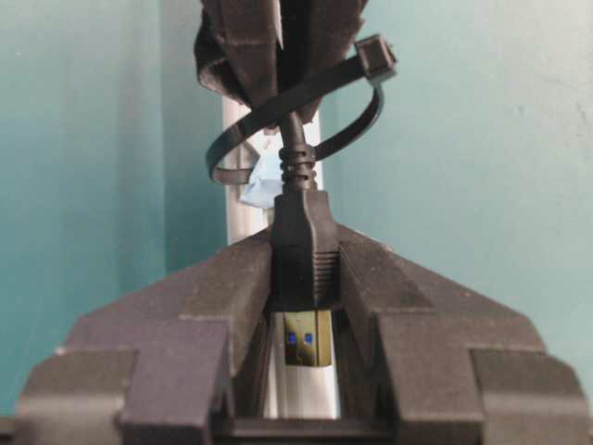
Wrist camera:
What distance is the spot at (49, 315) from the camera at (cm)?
19.4 cm

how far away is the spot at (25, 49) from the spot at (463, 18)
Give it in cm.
16.1 cm

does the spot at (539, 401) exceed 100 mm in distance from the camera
no

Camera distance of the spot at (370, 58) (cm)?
11.5 cm

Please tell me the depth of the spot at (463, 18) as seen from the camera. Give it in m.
0.224 m

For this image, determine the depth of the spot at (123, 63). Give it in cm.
20.6 cm

